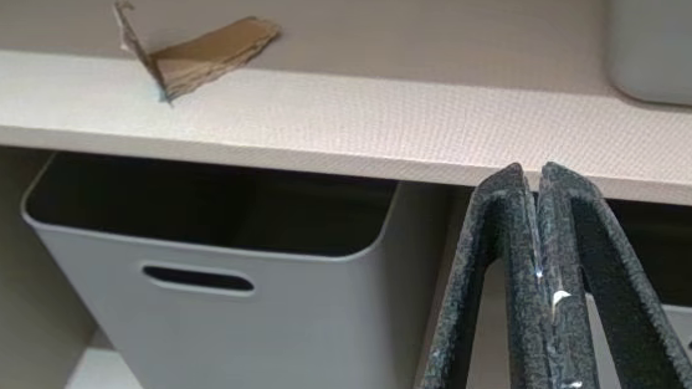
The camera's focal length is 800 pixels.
### What's the as-the-crow-flies distance from point (620, 170) to point (285, 123) (millimeters)?
183 mm

### Depth to point (144, 77), please. Measure in millimeters.
493 mm

### Say which is more distant from the camera: point (374, 167) or point (183, 265).
Point (183, 265)

### Where along the depth axis is point (285, 123), counting from the camera (millimeters)?
452 mm

